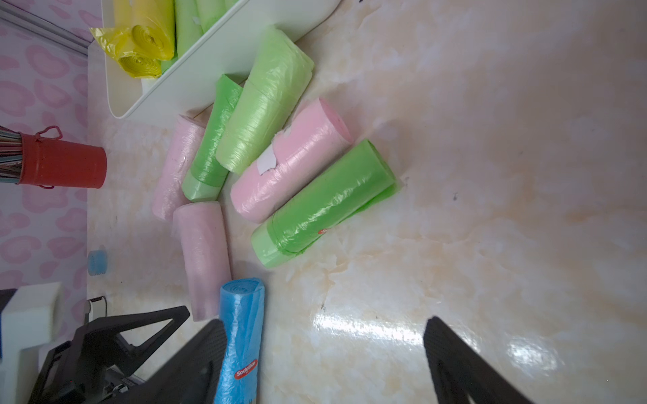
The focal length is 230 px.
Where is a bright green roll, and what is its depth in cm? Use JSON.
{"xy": [205, 177], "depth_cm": 28.4}
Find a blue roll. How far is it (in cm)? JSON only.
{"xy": [243, 292], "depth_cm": 25.0}
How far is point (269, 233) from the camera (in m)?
0.221
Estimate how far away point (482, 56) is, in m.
0.174
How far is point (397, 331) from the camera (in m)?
0.200
